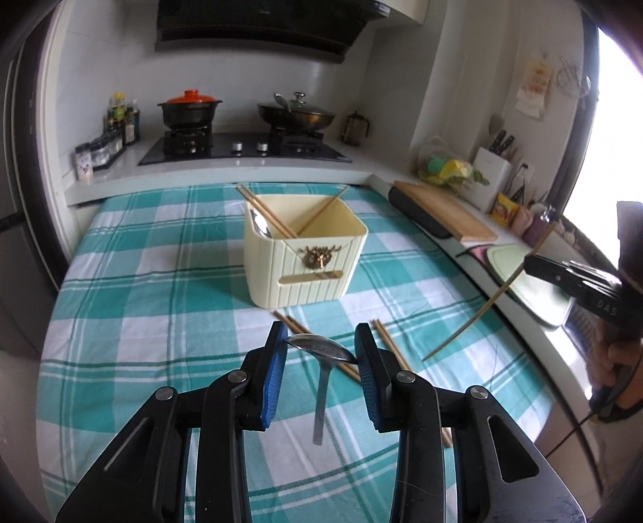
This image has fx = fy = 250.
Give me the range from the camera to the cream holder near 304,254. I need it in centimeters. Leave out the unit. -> 31.4
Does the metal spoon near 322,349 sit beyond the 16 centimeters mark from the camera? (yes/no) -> No
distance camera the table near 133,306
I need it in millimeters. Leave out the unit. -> 300
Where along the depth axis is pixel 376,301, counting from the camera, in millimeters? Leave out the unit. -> 425
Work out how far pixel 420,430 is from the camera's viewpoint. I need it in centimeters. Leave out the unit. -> 4.9
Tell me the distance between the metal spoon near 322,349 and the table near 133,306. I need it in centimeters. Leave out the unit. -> 34.7
